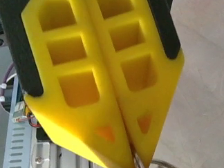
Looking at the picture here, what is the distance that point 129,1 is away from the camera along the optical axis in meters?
0.088

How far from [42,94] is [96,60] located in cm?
1.9

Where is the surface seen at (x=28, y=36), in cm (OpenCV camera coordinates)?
(-2.4, -1.4, 8.1)

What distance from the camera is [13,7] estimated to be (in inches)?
3.28

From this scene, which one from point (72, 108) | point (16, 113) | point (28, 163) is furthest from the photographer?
point (16, 113)

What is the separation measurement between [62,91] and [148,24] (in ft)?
0.111

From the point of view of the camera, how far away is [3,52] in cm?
54.3

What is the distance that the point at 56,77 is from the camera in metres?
0.079

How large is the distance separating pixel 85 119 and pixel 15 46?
30 mm

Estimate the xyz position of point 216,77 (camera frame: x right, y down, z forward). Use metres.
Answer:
(0.198, -0.013, 0.508)

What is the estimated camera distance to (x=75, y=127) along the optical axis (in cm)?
7.7

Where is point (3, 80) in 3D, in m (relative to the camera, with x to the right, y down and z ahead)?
(-0.199, -0.006, 0.505)

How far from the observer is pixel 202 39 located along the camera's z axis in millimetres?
566

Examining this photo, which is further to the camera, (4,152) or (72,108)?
(4,152)

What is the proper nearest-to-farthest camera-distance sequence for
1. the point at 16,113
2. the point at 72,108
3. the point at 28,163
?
the point at 72,108, the point at 28,163, the point at 16,113

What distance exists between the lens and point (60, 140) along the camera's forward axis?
89mm

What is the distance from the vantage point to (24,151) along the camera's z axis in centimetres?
42.4

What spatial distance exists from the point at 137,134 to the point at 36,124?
0.388 meters

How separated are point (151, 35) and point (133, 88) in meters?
0.018

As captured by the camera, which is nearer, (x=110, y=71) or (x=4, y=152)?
(x=110, y=71)

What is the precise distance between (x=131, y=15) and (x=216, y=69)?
47.5cm

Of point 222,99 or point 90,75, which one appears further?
point 222,99

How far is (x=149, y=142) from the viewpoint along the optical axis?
0.081m
